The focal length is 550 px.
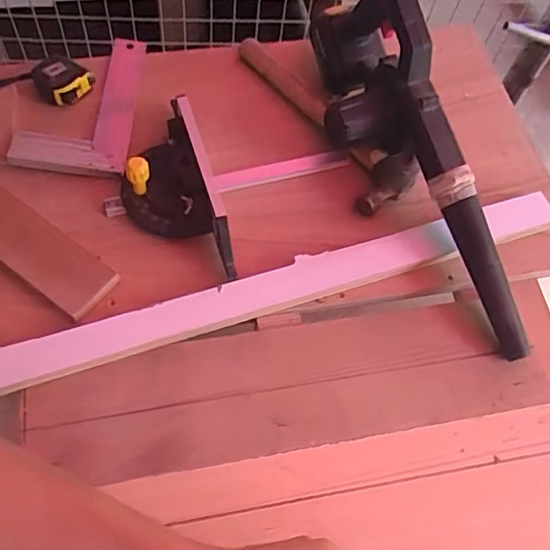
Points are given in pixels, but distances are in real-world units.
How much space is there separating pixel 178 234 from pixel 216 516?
0.320 meters

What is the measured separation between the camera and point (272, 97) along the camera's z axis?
0.791 m

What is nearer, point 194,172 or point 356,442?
point 356,442

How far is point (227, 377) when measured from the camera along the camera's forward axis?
1.944 feet

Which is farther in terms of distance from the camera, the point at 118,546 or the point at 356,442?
the point at 356,442

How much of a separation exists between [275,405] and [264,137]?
0.368m

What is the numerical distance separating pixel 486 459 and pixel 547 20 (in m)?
1.209

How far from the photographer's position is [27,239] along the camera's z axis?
0.652m

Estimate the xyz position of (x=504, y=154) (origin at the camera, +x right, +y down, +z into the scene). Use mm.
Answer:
(316, -165, 787)

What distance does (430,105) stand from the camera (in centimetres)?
64.8

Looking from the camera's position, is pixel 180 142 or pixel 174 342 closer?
pixel 174 342

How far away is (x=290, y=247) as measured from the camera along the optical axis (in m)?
0.667

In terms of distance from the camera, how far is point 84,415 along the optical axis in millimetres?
566

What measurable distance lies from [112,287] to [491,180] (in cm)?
50.3

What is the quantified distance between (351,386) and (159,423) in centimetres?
21.0

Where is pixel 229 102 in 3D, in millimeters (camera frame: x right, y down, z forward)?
(-65, -241, 785)

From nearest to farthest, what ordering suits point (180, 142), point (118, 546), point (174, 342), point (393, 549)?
point (118, 546) → point (393, 549) → point (174, 342) → point (180, 142)

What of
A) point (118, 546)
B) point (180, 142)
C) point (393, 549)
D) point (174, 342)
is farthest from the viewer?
point (180, 142)

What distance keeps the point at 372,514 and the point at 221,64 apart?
614 millimetres

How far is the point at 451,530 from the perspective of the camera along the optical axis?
0.543 metres

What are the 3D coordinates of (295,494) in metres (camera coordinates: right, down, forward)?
(0.020, 0.219, 0.545)

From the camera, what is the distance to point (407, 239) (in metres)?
0.677

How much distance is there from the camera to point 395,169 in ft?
2.372
